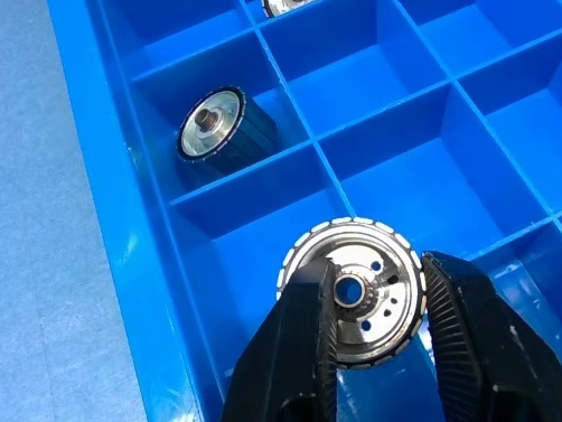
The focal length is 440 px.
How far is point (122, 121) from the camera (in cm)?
13.6
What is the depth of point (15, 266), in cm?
19.6
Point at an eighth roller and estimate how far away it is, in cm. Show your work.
Location: (356, 290)
Opposite edges: (310, 231), (408, 343)
Size in pixels = √((408 − 310)² + (343 − 231)²) = 149 px
True size ≈ 3.6 cm
Distance from the camera = focal length × true size ÷ size in pixels = 440 × 3.6 ÷ 149 = 10.6 cm
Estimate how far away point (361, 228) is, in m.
0.110
